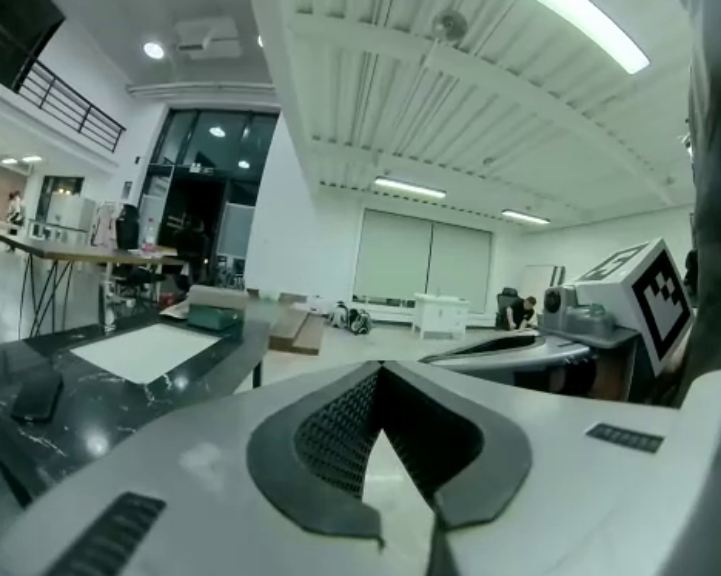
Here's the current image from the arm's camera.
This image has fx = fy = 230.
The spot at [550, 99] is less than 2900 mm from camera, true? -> Yes
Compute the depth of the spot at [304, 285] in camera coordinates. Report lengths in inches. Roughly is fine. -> Maybe 208 in.
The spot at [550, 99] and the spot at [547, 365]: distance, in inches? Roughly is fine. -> Approximately 104 in.
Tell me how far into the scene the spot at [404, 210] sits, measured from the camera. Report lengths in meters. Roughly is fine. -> 5.45 m or so.
